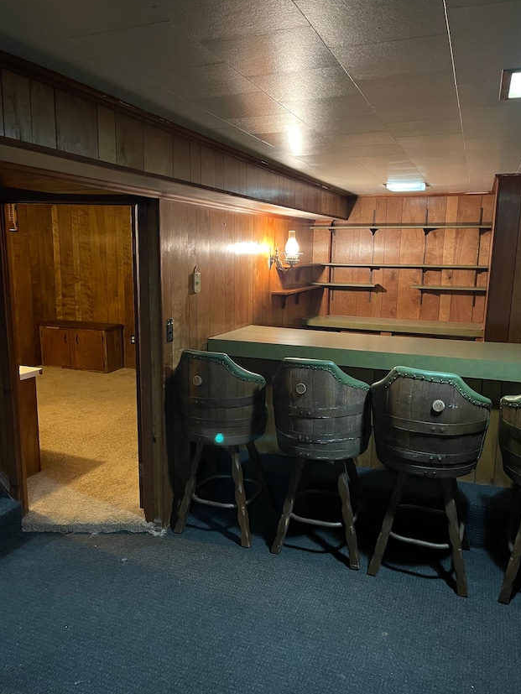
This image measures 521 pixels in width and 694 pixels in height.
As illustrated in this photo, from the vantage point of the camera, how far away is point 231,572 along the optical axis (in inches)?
102

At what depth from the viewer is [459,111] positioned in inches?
80.5

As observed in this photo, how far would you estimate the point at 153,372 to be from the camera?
114 inches

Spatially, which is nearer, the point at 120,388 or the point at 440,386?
the point at 440,386

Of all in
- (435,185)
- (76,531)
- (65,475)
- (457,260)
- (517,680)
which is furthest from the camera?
(457,260)

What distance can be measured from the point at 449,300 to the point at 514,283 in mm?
1821

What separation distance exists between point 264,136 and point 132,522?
7.12 feet

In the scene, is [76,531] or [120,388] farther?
[120,388]

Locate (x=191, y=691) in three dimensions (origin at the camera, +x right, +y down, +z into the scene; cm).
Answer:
(-24, 121, 187)

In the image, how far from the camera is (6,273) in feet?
9.45

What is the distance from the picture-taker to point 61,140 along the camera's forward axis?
5.96ft

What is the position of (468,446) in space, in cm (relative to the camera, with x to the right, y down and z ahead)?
(92, 44, 235)

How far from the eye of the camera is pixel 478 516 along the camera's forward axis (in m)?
2.75

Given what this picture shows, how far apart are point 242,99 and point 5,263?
1.67m

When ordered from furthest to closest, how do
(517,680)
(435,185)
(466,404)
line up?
(435,185) → (466,404) → (517,680)

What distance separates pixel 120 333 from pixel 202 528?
3.94 metres

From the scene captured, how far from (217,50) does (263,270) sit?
9.30 ft

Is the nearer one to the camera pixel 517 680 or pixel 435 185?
pixel 517 680

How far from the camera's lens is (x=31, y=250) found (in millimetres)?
6438

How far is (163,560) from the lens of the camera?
269 centimetres

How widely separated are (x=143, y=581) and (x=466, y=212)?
15.0 ft

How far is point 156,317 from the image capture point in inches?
112

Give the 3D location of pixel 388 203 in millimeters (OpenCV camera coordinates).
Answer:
(1343, -1510, 5623)
